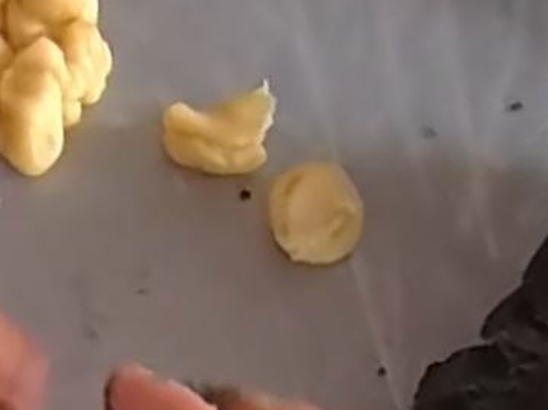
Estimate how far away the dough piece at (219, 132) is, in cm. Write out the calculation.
Edge pixels: (161, 121), (273, 121)
Actual size ≈ 3.2 cm
Apparent size = 273 − 161 = 112 px
Focal length ≈ 1060 px
Depth = focal length × actual size ÷ apparent size = 1060 × 3.2 ÷ 112 = 30.3 cm
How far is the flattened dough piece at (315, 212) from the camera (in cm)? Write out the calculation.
Edge pixels: (315, 161), (315, 264)
Actual size ≈ 2.8 cm
Apparent size = 264 − 161 = 103 px
Depth = focal length × actual size ÷ apparent size = 1060 × 2.8 ÷ 103 = 28.8 cm
